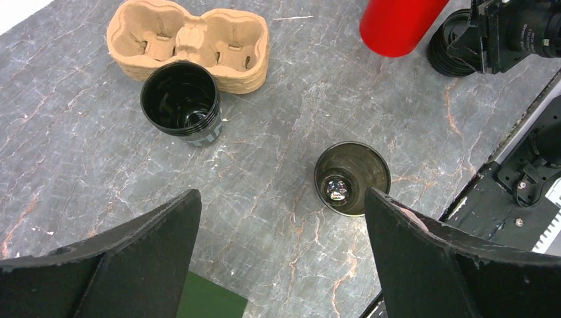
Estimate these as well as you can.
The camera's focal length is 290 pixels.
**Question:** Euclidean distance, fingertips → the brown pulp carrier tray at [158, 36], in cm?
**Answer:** 39.2 centimeters

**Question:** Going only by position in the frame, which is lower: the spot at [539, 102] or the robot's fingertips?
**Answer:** the robot's fingertips

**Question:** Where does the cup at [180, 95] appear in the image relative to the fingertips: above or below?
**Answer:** above

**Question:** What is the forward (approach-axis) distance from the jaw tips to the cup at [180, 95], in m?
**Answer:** 0.232 meters

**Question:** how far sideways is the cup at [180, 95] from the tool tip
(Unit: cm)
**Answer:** left by 13.8 centimeters

